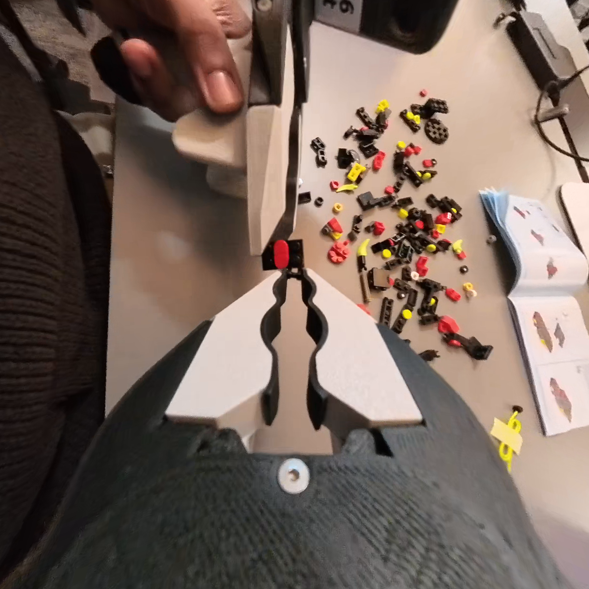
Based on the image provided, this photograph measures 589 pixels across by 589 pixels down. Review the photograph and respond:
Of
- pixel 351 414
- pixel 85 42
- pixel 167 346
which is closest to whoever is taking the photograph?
pixel 351 414

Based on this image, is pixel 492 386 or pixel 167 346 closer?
pixel 167 346

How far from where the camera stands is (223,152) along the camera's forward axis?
12.8cm

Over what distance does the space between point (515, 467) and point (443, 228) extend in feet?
0.74

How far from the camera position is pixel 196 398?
0.07 metres

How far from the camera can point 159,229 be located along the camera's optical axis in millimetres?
193

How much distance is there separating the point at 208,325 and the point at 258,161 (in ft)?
0.25

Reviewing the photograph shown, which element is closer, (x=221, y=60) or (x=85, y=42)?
(x=221, y=60)

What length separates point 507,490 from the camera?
0.05 meters

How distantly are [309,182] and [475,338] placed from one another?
21.4 cm

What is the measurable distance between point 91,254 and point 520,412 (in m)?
0.39

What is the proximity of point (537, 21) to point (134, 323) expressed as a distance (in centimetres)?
70.3

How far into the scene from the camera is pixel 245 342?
8.6cm

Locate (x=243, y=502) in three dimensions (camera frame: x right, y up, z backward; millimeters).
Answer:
(-9, -37, -46)

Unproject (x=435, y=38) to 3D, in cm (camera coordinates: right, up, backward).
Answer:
(8.0, 14.6, -15.0)

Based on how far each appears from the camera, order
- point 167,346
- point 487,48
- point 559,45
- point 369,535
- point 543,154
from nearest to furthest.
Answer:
point 369,535
point 167,346
point 543,154
point 487,48
point 559,45

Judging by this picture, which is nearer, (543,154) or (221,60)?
(221,60)

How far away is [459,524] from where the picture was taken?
0.04m

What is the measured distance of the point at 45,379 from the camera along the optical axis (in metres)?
0.13

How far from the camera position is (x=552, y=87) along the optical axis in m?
0.39

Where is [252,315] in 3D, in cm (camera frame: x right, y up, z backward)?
(-1.6, -0.8, -9.7)

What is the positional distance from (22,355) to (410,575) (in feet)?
0.54

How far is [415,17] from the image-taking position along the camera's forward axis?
145 mm
